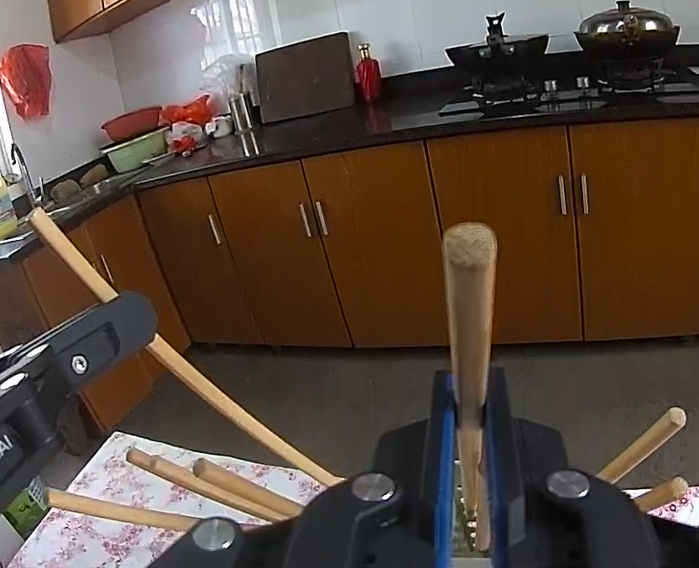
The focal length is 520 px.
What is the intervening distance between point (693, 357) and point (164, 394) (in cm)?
182.7

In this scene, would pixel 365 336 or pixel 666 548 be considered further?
pixel 365 336

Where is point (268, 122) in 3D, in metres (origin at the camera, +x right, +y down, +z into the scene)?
(-0.350, -0.643, 2.021)

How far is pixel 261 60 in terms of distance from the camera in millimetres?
1926

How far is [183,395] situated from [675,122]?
1.808m

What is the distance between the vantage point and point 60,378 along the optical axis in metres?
0.122

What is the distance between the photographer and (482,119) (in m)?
1.233

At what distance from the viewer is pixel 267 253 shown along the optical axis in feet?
5.586

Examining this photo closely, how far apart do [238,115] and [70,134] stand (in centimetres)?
88.5

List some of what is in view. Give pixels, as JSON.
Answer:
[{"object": "chopstick", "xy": [469, 326]}]

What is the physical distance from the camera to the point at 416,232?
145.7 centimetres

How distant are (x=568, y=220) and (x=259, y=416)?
1.134 metres

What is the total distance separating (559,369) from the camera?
1.441 meters

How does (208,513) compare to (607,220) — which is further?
(607,220)

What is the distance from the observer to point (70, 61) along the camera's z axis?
2.062 meters

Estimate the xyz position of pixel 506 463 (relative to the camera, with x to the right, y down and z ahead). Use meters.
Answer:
(0.026, 0.032, 0.084)

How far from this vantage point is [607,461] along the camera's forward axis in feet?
3.550

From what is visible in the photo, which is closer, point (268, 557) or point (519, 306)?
point (268, 557)
